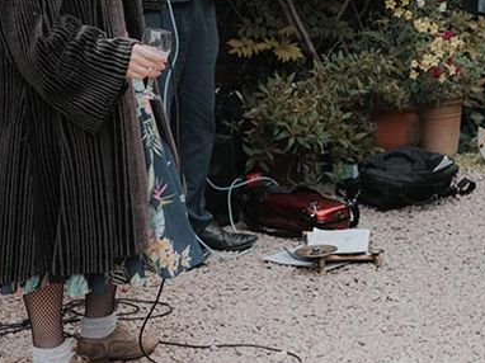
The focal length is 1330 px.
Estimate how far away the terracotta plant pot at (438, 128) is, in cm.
716.4
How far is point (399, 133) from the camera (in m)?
7.023
